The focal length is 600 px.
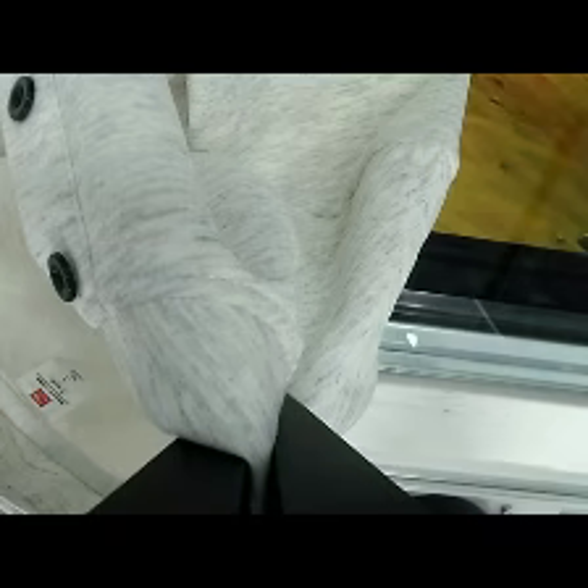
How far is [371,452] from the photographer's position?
456mm

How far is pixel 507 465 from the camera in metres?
0.466

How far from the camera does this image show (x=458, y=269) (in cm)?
38.6

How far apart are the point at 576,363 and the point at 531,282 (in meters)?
0.078

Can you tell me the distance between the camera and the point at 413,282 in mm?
390

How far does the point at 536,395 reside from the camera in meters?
0.435

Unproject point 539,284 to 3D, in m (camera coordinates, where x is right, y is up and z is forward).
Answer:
(0.185, 0.027, 0.393)

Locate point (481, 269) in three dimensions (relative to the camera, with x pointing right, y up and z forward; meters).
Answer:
(0.145, 0.037, 0.386)

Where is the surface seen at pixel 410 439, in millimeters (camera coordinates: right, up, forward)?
(116, -85, 451)

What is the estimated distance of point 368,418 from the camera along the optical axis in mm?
440

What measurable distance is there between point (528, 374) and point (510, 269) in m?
0.087

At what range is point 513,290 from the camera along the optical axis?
1.295ft

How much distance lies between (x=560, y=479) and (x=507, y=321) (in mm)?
156

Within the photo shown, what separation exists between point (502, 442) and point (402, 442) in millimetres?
76

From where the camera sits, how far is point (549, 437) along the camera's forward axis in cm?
45.3

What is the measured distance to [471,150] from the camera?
1.135ft

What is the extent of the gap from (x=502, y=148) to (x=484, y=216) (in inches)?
1.61

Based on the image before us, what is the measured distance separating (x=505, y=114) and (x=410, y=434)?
0.230 meters
